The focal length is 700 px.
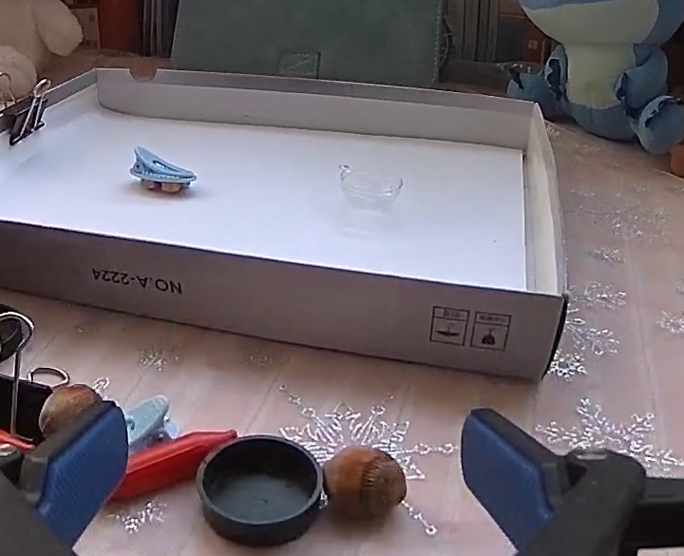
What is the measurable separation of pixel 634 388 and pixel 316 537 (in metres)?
0.130

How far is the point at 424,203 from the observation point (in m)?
0.355

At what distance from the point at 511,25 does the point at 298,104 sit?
245 millimetres

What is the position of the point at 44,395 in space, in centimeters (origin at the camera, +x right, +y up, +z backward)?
(-9.2, -3.7, -20.4)

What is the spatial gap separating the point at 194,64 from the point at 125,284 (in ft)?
1.104

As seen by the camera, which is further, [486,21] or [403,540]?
[486,21]

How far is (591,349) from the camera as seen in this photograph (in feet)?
0.854

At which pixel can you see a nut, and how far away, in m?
(366,483), 0.182 m

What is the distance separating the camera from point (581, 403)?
0.234 meters

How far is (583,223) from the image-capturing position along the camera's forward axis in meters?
0.353

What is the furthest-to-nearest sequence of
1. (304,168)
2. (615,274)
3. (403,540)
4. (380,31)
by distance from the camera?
1. (380,31)
2. (304,168)
3. (615,274)
4. (403,540)

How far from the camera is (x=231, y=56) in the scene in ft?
1.761

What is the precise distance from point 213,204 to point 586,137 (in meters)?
0.274

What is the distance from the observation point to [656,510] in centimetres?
8.3

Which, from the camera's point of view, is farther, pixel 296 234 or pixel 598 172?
pixel 598 172

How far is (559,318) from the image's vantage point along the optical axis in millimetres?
227

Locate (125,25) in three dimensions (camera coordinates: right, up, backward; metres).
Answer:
(-0.198, 0.233, -0.605)

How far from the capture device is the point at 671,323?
0.905 ft
